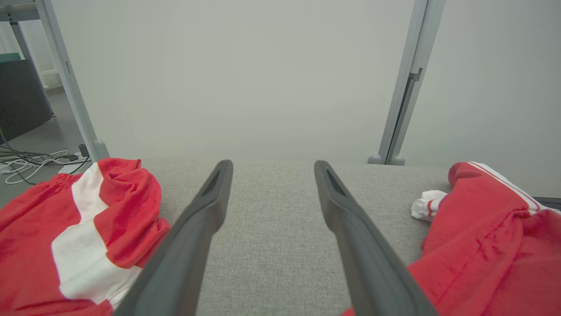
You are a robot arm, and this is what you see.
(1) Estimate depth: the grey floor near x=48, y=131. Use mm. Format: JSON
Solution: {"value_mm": 1420}
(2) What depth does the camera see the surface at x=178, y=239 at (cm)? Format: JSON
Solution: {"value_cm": 6.4}
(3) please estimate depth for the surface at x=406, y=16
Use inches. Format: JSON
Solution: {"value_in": 19.8}
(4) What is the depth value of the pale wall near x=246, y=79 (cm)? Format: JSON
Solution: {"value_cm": 61.1}
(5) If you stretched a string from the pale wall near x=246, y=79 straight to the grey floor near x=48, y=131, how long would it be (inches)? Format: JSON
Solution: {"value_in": 67.8}
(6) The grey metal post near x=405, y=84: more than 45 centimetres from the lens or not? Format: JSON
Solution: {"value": true}
